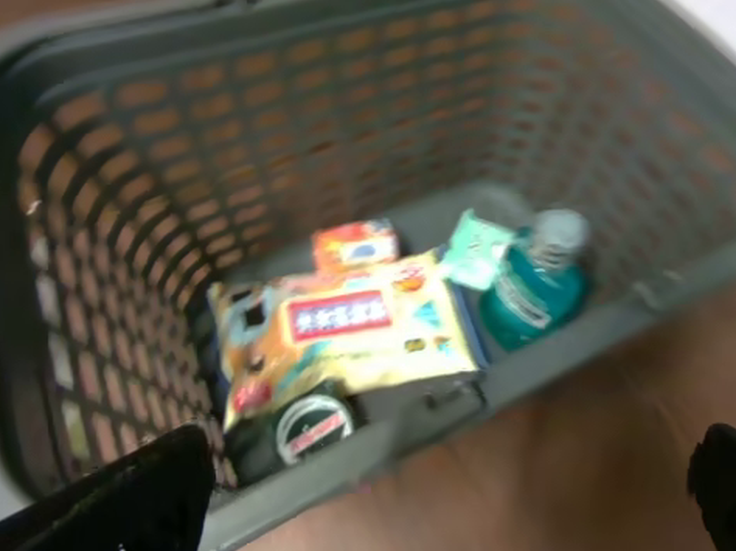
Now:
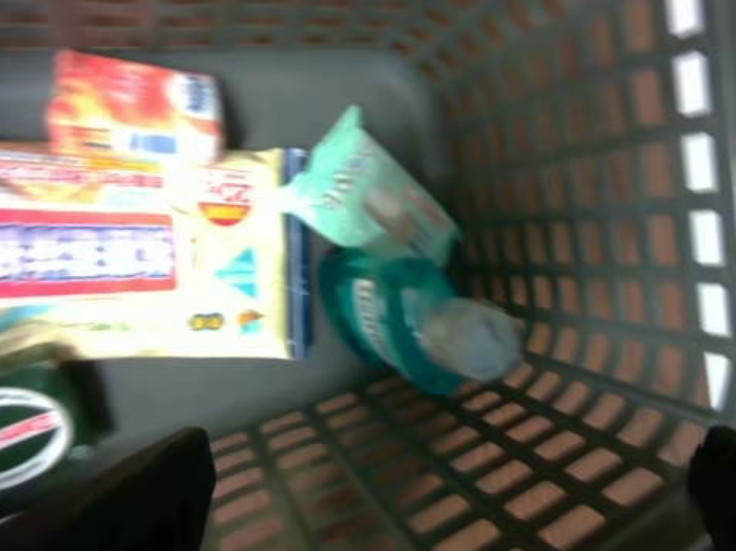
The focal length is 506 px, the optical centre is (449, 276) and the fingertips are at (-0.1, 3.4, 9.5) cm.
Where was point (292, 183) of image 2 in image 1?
[444, 259]
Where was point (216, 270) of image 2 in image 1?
[413, 314]
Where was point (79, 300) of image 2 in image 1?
[343, 336]
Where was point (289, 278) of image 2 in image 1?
[459, 315]
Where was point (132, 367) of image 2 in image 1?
[377, 393]
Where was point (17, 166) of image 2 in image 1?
[304, 280]
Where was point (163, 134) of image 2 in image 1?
[366, 243]
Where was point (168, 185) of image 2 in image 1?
[375, 275]
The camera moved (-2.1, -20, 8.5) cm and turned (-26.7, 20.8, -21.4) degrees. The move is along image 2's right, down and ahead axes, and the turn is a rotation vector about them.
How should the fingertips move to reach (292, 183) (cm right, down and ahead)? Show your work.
Same point in image 1: (444, 259)
Lens distortion: small
Corrected for the turn = (444, 259) rotated by (26.7, -20.8, 21.4) degrees = (297, -49)
Parallax in y = -49 - 183 = -232 px
Pixels from centre = -49 - 276 = -325 px
Depth = (focal length * move down - pixels from centre * move ahead) / parallax = (506 * (-20) - (-325) * 8.5) / (-232) = (-10120 - (-2762.5)) / (-232) = -7357.5 / (-232) = 31.7 cm
Right of the camera = (x - centre x) * depth / focal length = (292 - 449) * 31.7 / 506 = -9.8 cm
Down from the camera = (y - centre y) * depth / focal length = (183 - 276) * 31.7 / 506 = -5.8 cm
From the fingertips = (right, down, depth) - fingertips = (-9.8, -5.8, 31.7) - (-0.1, 3.4, 9.5) = (-9.7, -9.2, 22.2) cm
Would closing now pinch that exact spot? no
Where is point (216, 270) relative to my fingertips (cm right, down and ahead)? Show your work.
Same point in image 1: (413, 314)
Lens distortion: small
Corrected for the turn = (413, 314) rotated by (26.7, -20.8, 21.4) degrees = (239, 1)
Parallax in y = 1 - 270 = -269 px
Pixels from centre = 1 - 276 = -275 px
Depth = (focal length * move down - pixels from centre * move ahead) / parallax = (506 * (-20) - (-275) * 8.5) / (-269) = (-10120 - (-2337.5)) / (-269) = -7782.5 / (-269) = 28.9 cm
Right of the camera ~ -13.4 cm
Down from the camera ~ -0.4 cm
From the fingertips = (right, down, depth) - fingertips = (-13.4, -0.4, 28.9) - (-0.1, 3.4, 9.5) = (-13.3, -3.8, 19.4) cm
Would closing now pinch that exact spot? no
